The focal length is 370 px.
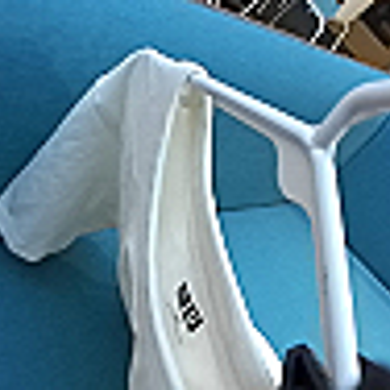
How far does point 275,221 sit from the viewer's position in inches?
31.12

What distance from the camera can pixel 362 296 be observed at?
80.5 cm

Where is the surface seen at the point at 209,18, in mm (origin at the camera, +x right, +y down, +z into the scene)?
(17, -187, 400)

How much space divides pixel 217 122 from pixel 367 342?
1.860ft

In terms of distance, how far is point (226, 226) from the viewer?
2.324 feet

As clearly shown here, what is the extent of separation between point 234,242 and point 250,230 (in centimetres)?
5.9

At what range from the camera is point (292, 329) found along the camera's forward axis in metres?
0.653

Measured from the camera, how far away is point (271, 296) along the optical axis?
67.1 centimetres

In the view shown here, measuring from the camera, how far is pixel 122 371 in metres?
0.461

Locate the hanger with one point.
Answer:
(321, 188)

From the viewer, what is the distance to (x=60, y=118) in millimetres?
396

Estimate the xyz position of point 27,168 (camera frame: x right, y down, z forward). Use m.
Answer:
(-0.171, -0.028, 0.413)

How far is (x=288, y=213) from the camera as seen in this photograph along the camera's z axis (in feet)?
2.722
